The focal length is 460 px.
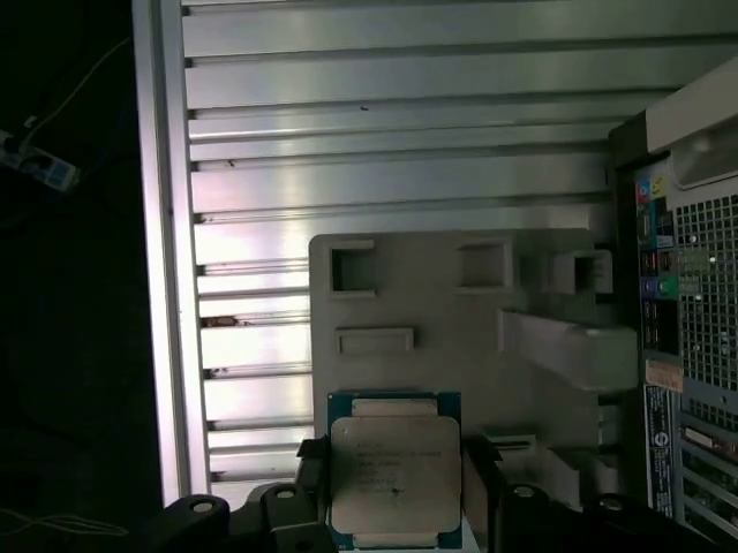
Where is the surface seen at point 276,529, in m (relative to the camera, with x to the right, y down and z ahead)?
(-0.019, 0.050, 0.091)

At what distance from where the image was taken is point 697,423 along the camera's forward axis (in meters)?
0.302

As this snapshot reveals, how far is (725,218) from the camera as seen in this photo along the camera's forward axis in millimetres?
255

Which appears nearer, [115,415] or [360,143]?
[360,143]

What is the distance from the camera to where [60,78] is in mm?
1139

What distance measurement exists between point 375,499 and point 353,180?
25.2 centimetres

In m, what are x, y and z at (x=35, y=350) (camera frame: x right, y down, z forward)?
(-0.841, 0.173, 1.136)

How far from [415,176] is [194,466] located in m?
0.279

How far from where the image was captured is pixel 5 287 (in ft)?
3.703

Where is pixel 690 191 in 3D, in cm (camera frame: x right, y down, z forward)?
(20.1, -5.6, 28.2)

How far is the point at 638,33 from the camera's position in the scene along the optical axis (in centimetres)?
35.1

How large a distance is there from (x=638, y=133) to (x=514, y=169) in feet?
0.277

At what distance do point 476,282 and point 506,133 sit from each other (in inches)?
4.66

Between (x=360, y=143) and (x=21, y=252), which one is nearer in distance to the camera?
(x=360, y=143)

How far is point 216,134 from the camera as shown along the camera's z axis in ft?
1.134

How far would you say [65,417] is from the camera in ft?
3.749

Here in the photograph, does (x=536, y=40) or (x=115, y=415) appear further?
(x=115, y=415)

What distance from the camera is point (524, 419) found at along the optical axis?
347mm

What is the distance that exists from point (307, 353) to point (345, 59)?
0.743 feet

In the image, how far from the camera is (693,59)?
1.154 feet

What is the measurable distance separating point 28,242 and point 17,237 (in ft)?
0.090
